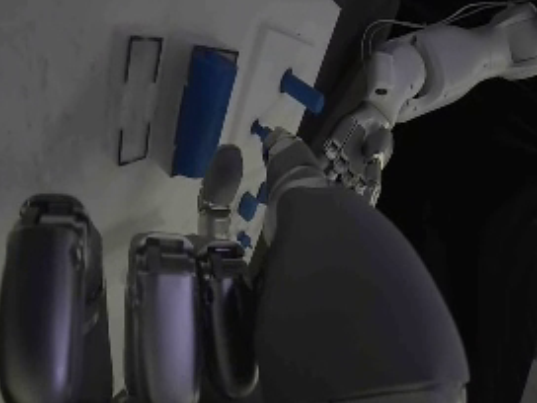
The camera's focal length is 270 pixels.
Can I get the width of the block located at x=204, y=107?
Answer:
About 2.5 centimetres, judging by the image.
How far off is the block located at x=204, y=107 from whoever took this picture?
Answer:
It's 14.1 centimetres away.
